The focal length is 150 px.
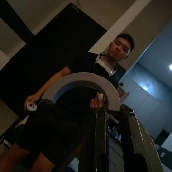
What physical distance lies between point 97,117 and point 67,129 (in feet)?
2.86

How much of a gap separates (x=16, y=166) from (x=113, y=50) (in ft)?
3.48

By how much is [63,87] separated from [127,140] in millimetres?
64

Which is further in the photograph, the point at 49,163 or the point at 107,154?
the point at 49,163

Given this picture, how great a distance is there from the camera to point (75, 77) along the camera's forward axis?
12.1cm

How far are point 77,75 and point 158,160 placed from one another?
0.270 feet

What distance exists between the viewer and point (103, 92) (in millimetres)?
114

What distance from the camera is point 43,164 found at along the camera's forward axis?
0.86 m

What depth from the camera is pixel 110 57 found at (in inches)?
44.11

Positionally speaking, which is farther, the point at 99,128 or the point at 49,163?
the point at 49,163

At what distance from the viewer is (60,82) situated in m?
0.12

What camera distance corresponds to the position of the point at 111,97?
11.0 centimetres

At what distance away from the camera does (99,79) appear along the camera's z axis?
119 mm

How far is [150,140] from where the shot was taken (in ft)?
0.23

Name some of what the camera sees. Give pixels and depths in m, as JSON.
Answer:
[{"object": "pale curved guard", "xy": [83, 80], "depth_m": 0.119}]

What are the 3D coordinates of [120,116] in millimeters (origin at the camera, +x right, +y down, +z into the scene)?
(23, 20, 97)

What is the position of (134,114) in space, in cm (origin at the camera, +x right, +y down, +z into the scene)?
(3.1, 1.8, 9.0)

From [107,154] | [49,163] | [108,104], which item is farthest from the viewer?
[49,163]
